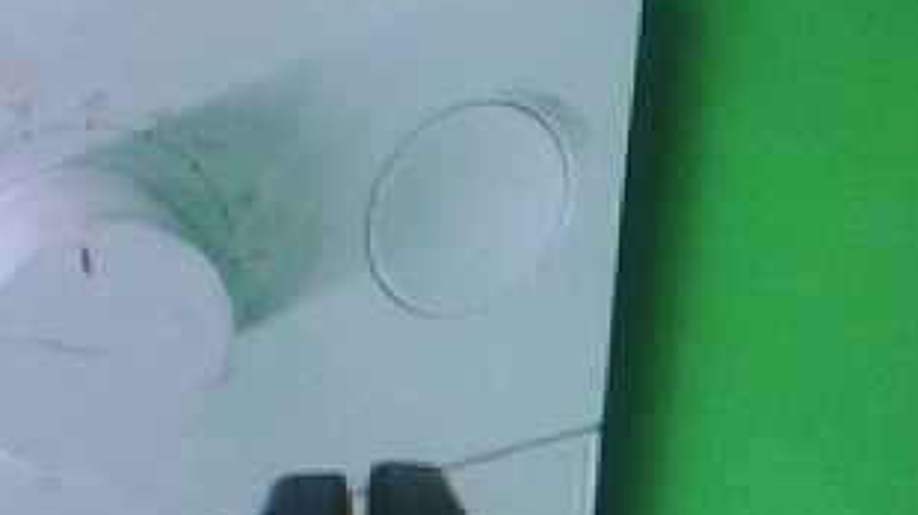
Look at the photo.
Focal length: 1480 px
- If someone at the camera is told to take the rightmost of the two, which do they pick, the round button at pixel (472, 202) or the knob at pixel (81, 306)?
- the round button
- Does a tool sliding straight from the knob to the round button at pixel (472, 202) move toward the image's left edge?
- no
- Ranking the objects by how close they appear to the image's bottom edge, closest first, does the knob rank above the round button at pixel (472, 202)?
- yes
